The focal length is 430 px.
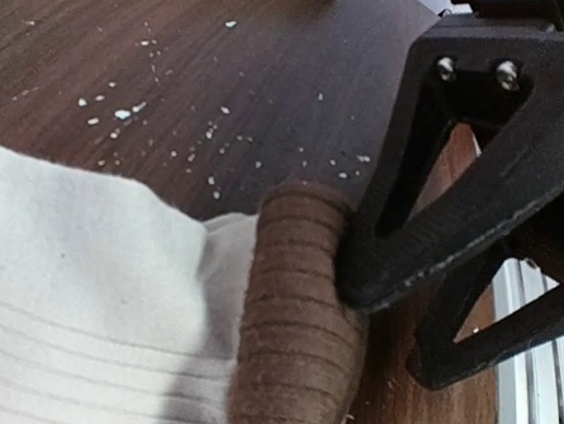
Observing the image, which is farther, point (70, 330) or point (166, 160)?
point (166, 160)

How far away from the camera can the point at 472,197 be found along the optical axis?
0.08 metres

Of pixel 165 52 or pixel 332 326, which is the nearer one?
pixel 332 326

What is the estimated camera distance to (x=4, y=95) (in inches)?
4.78

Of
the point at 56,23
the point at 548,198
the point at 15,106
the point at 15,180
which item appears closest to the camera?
the point at 548,198

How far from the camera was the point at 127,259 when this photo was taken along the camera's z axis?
0.10 metres

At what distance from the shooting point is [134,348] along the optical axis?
0.09 m

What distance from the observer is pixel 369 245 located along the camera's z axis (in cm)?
9.3

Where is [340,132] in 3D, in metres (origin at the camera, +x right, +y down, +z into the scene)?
(0.028, -0.038, 0.202)

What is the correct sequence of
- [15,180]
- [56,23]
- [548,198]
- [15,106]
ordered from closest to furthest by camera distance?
[548,198] < [15,180] < [15,106] < [56,23]

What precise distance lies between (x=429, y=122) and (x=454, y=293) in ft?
0.19

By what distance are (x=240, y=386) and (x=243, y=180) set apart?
0.283 feet

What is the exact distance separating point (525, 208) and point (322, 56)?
19.2 cm

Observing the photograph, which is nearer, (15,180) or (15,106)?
(15,180)

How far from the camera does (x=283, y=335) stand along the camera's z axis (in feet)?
0.27

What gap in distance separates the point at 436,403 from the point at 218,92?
151mm

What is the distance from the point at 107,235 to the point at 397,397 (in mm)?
105

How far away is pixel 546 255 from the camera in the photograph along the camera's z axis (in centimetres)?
11.9

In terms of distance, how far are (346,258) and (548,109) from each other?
0.05 m

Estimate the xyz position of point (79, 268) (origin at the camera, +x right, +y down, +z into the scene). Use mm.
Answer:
(-49, 13, 95)

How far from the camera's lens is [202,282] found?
4.33 inches

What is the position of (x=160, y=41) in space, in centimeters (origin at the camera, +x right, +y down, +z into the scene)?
(-5.5, -7.7, 17.7)

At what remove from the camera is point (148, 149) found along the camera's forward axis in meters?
0.14
